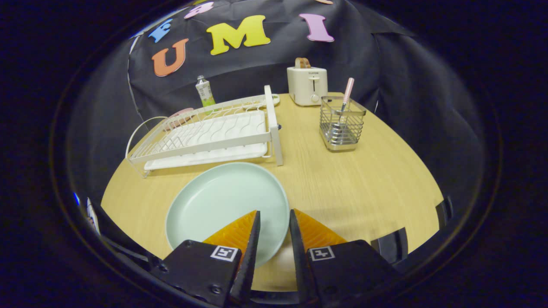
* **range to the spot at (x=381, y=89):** 632 mm
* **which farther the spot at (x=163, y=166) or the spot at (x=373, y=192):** the spot at (x=163, y=166)
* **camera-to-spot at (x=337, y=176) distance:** 236 mm
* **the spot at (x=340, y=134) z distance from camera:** 266 mm
